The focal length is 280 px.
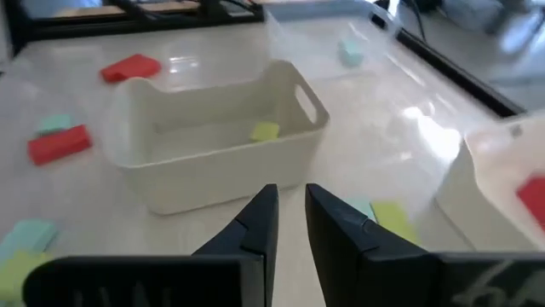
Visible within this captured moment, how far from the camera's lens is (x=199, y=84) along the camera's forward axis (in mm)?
439

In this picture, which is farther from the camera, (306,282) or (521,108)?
(521,108)

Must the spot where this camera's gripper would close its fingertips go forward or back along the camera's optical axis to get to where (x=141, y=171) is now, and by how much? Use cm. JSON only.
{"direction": "forward", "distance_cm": 10.4}

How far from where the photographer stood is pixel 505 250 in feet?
0.757

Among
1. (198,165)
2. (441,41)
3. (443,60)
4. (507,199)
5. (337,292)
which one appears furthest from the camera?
(441,41)

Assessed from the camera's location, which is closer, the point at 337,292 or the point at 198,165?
the point at 337,292

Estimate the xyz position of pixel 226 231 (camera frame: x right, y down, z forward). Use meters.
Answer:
(-0.011, 0.020, 0.068)

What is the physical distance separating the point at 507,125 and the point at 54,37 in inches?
29.29

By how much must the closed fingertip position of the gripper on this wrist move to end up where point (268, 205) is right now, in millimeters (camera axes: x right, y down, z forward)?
(-11, -2, -24)

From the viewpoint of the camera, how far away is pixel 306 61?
0.495 m

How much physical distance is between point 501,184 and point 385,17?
1.016ft

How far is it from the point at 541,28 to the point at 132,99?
150.35 inches

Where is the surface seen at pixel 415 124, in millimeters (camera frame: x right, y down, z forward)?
(201, -37, 379)

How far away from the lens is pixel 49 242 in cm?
24.9

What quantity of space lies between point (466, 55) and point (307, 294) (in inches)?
108.52

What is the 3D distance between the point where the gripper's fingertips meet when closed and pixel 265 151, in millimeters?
131

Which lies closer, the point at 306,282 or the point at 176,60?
the point at 306,282

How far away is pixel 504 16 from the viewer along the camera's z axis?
8.549 ft

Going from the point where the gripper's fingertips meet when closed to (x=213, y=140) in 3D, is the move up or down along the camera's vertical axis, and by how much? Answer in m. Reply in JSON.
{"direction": "up", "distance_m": 0.032}

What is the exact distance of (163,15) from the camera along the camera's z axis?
59.5 cm

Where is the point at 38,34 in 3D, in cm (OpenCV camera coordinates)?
(-45.2, -22.6, 53.4)

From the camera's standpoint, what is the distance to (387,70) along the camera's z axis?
483 millimetres

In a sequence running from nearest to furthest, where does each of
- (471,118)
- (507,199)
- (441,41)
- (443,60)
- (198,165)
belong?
1. (198,165)
2. (507,199)
3. (471,118)
4. (443,60)
5. (441,41)

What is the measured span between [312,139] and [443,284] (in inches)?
8.34

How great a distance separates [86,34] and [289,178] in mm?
547

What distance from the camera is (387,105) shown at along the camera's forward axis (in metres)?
0.409

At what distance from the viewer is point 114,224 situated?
26.3 centimetres
